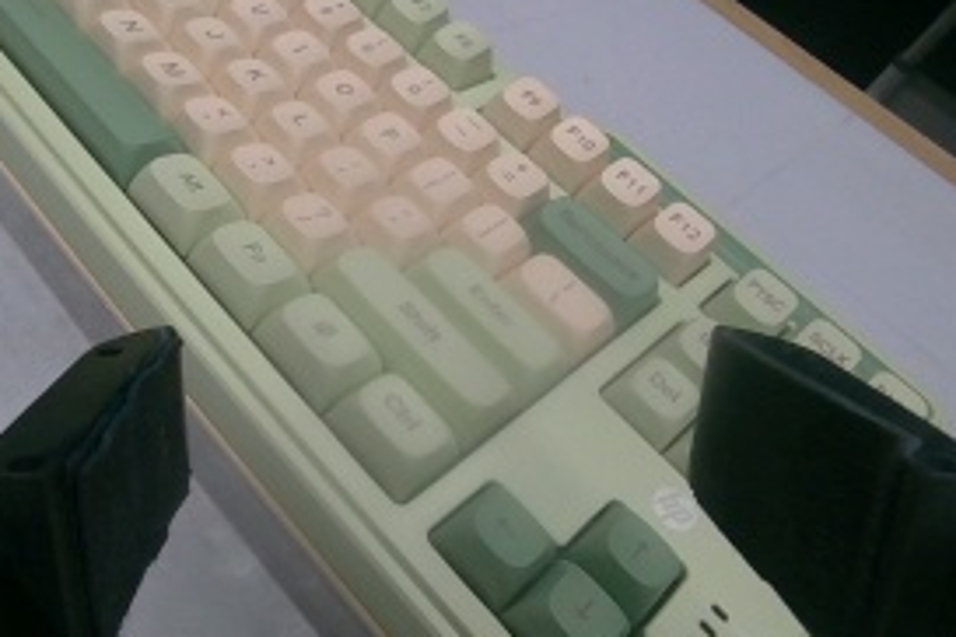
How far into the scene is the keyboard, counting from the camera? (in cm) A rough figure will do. 17
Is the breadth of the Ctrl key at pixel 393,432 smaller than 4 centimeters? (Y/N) Y
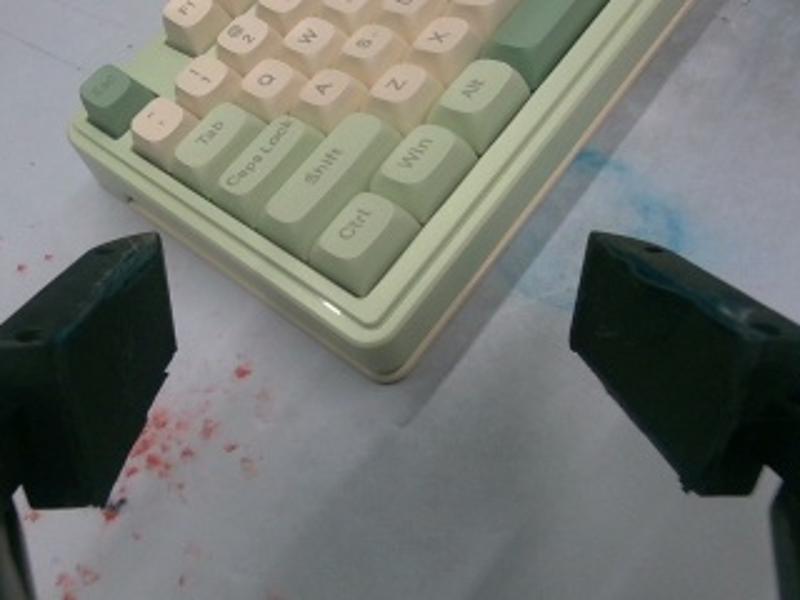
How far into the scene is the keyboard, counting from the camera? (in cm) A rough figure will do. 14
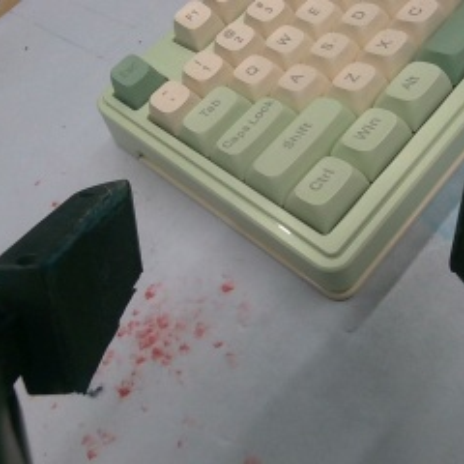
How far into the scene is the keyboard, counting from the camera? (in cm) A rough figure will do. 15
